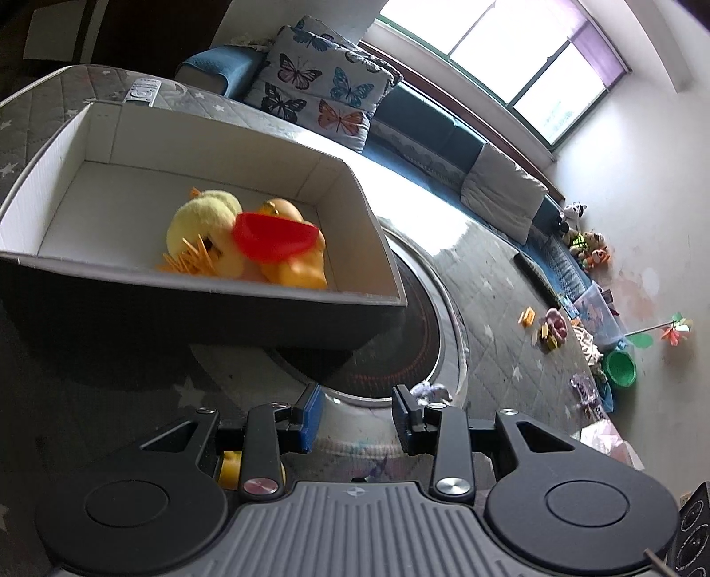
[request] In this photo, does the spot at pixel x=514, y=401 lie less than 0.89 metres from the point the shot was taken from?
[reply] yes
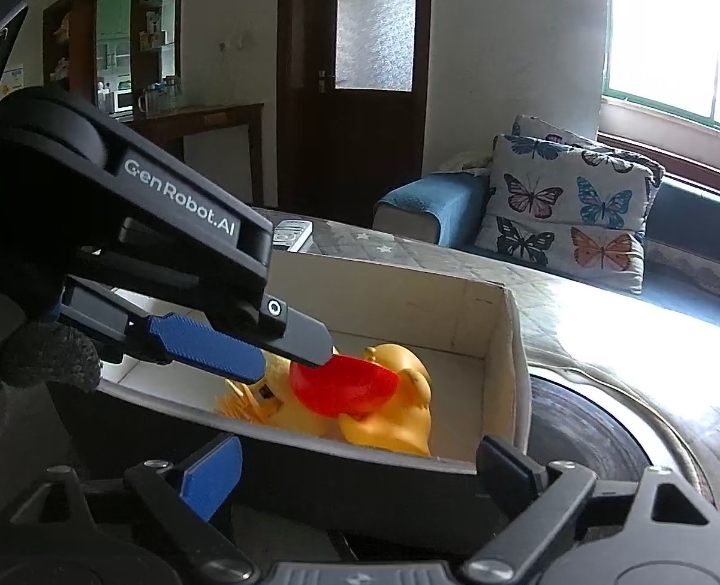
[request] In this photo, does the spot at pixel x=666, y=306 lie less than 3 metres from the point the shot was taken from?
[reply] yes
